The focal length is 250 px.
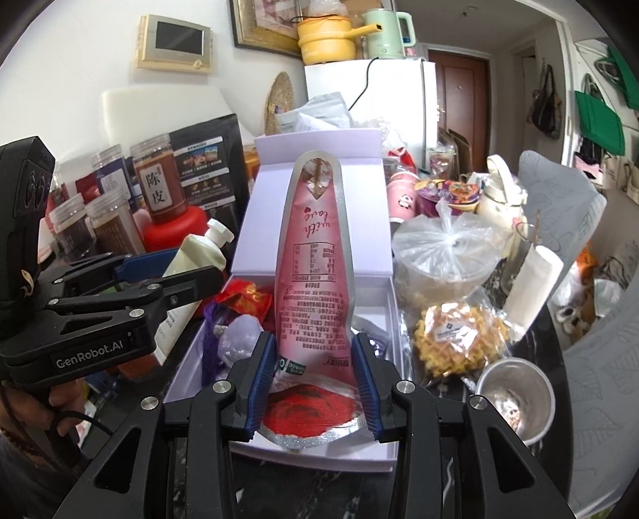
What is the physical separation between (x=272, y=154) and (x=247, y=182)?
0.262 feet

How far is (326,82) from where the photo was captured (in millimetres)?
798

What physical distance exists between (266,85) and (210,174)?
61.0cm

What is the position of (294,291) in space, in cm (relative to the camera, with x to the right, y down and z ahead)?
(-1.2, 1.5, 11.7)

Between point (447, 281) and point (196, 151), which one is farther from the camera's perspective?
point (196, 151)

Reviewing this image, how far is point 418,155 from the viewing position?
2.815 ft

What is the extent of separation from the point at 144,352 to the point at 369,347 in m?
0.097

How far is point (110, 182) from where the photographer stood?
25.9 centimetres

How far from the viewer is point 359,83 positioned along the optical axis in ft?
2.490

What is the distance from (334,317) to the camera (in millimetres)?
112

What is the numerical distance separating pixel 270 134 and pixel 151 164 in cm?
39.7

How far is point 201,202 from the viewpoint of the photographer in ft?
1.212

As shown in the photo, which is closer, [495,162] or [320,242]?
[320,242]

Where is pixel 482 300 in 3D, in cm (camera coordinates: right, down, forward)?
(19.8, 4.7, 25.5)

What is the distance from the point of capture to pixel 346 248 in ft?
0.401

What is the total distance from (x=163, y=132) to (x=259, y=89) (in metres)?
0.430

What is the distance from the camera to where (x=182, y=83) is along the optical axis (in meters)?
0.421

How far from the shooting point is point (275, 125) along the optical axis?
1.892 ft

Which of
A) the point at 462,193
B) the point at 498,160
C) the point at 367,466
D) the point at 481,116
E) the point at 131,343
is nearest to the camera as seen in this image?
the point at 131,343

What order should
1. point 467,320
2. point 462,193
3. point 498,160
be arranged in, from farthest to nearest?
point 462,193, point 498,160, point 467,320

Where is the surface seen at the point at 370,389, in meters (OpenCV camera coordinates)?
(0.018, 0.045, 0.076)

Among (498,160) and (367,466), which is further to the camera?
(498,160)

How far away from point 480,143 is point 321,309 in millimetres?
3962
